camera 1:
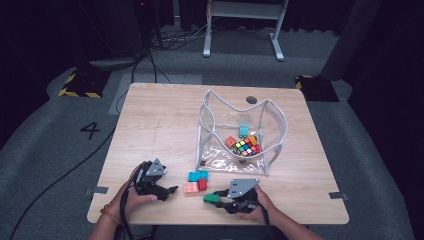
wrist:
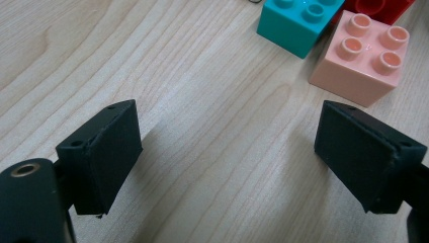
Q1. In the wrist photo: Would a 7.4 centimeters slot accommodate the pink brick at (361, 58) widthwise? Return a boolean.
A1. True

